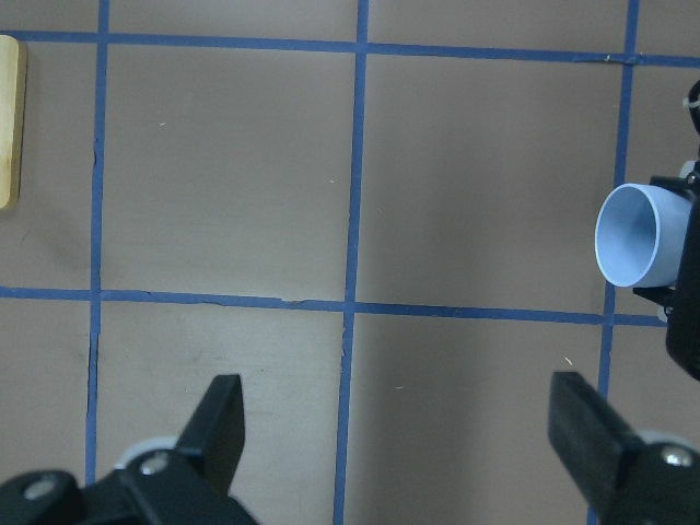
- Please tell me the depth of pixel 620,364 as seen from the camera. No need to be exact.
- Somewhere near 47 cm.
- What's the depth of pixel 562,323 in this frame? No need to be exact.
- That's 47 cm.
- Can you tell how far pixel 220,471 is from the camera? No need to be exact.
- Approximately 12 cm.
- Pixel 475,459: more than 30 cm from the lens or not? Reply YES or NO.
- YES
